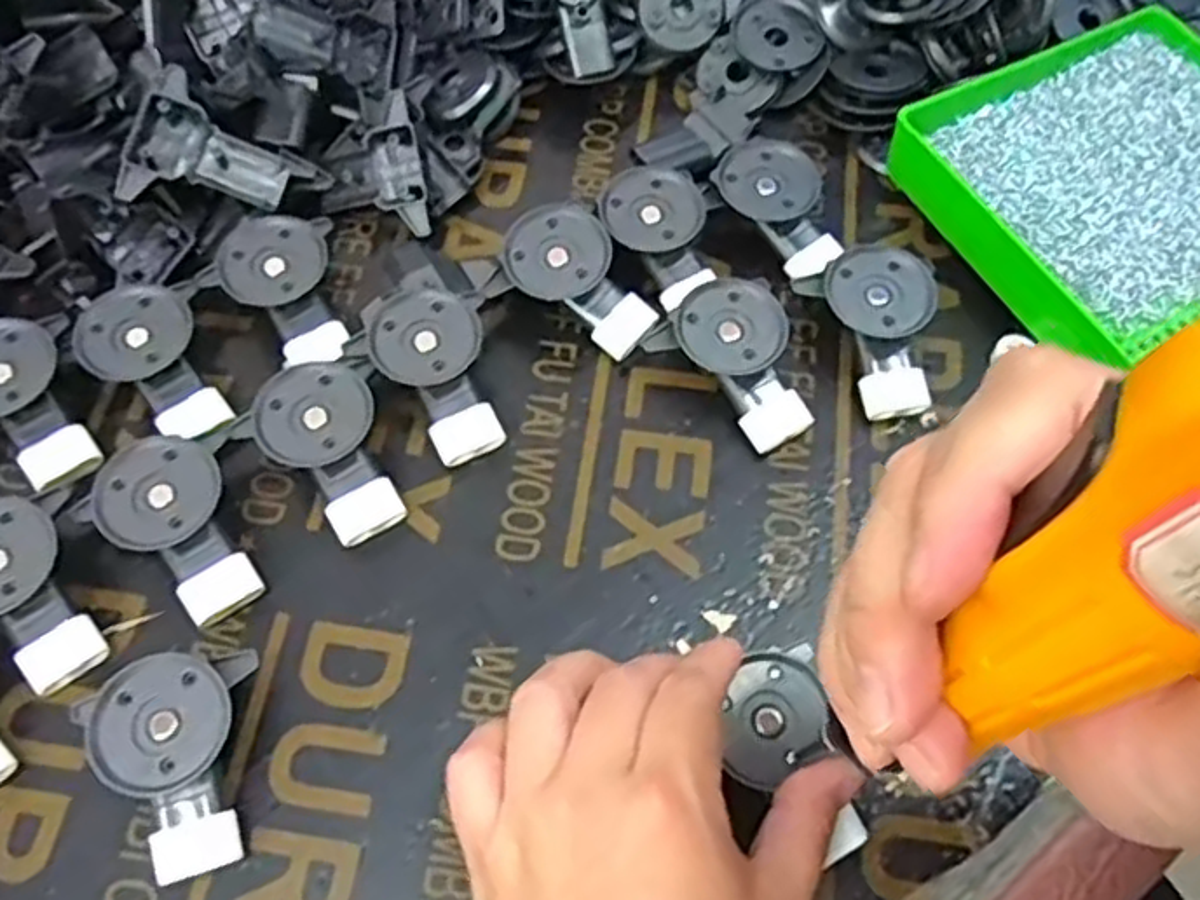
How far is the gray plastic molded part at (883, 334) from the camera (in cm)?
40.2
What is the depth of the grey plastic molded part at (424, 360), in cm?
38.5
